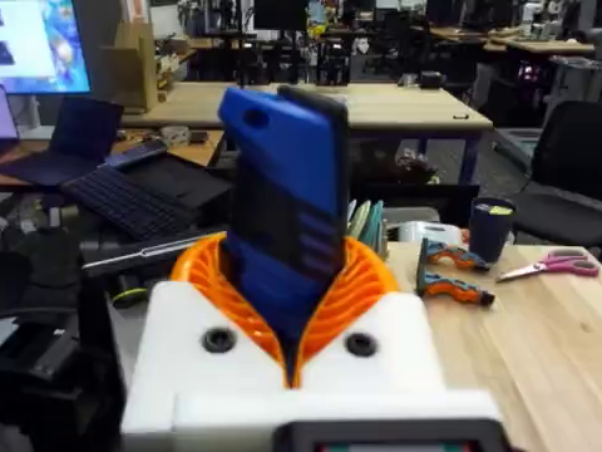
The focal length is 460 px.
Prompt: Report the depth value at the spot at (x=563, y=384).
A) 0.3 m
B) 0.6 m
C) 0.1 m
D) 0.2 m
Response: B

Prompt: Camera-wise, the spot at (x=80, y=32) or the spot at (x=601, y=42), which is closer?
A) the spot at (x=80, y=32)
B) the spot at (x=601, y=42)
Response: A

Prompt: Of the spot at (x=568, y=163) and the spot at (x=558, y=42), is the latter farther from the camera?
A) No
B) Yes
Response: B

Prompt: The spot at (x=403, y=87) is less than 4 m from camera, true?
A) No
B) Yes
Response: B

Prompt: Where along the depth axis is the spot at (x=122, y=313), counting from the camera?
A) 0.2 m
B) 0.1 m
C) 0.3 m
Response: C

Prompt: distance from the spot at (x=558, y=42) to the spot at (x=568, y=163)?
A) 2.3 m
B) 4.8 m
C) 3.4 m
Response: A

